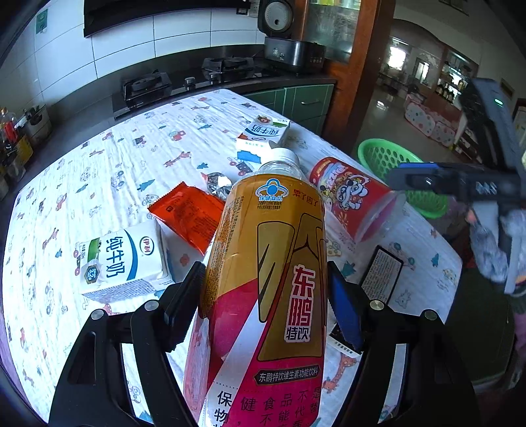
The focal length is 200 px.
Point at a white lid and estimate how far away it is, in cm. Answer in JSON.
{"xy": [276, 154], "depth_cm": 14.2}
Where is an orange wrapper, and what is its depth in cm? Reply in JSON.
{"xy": [192, 212], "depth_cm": 22.5}
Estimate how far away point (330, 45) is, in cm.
88.3
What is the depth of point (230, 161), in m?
0.321
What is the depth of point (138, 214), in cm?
24.1
